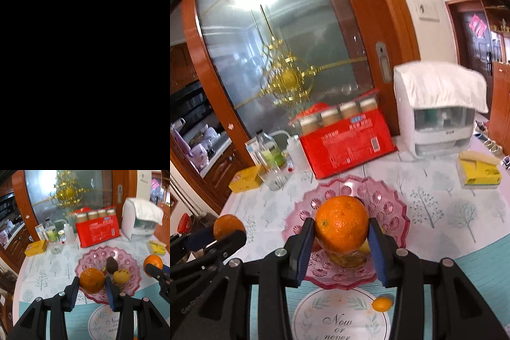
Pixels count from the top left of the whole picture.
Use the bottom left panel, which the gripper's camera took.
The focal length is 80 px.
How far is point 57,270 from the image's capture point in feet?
1.36

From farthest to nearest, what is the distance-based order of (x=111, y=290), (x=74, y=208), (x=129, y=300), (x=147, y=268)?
(x=74, y=208), (x=147, y=268), (x=111, y=290), (x=129, y=300)

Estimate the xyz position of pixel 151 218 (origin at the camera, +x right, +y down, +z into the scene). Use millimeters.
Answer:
(389, -228, 320)

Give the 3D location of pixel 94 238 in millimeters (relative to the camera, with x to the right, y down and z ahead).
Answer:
(56, -98, 465)

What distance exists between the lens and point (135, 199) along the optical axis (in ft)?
1.04

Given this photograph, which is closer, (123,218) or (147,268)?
(147,268)

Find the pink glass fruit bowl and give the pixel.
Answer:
(133, 269)

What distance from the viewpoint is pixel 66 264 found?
0.43m

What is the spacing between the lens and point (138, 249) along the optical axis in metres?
0.44

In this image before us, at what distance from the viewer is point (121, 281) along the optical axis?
27.6cm

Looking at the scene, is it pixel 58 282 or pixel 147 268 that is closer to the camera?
pixel 147 268

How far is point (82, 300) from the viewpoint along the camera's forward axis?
11.71 inches

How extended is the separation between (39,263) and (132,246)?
2.030ft

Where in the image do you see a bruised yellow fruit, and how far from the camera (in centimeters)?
[121, 276], 27.7 centimeters

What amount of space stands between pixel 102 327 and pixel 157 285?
33.9 centimetres

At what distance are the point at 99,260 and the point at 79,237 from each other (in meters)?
0.17

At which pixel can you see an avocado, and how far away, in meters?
[112, 265], 0.337 meters

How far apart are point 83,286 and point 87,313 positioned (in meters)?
0.25

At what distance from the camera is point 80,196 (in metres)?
0.45

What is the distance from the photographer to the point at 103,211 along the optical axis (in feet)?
1.43
